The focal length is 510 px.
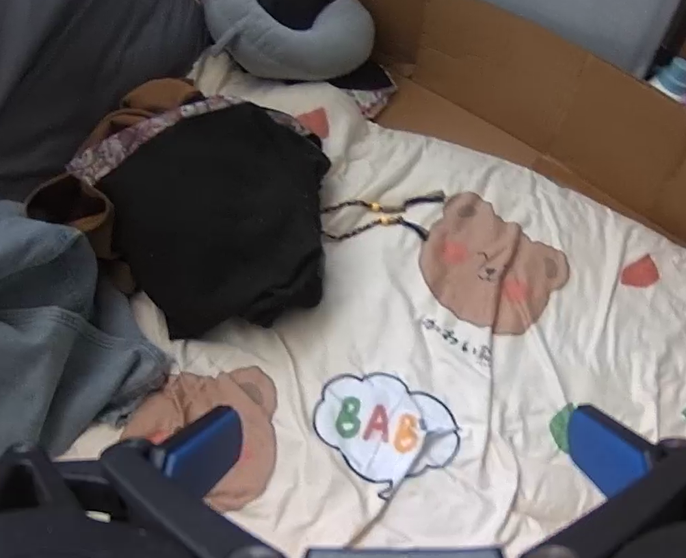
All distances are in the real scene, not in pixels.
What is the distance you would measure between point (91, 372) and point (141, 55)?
17.42 inches

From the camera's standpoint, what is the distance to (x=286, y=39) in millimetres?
690

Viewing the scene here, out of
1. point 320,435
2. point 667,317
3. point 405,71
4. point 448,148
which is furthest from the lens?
point 405,71

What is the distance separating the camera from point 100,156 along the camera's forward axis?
0.59 m

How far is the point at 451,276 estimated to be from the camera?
2.145 ft

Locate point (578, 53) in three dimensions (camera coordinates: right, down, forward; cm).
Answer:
(34.6, -34.6, 64.5)

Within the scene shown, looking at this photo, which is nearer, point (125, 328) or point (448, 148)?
point (125, 328)

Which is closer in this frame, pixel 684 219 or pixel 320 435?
pixel 320 435

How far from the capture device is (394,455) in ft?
1.73

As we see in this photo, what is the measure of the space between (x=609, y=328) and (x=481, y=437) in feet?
0.82

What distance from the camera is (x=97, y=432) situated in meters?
0.52

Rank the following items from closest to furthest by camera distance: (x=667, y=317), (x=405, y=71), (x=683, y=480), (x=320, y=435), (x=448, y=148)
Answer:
(x=683, y=480) < (x=320, y=435) < (x=667, y=317) < (x=448, y=148) < (x=405, y=71)

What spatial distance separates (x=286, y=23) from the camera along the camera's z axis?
2.371ft

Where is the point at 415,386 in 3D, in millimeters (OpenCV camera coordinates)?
(83, 125, 573)

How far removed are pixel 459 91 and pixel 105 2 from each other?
0.61 meters

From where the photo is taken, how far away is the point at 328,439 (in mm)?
537

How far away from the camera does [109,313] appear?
1.915 feet

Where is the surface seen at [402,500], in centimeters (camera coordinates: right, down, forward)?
(5.9, 23.8, 50.1)

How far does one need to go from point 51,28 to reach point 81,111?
5.36 inches

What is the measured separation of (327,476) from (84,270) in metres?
0.36

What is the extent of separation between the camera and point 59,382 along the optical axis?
0.50 metres

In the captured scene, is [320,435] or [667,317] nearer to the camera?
[320,435]

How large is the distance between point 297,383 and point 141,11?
567 millimetres
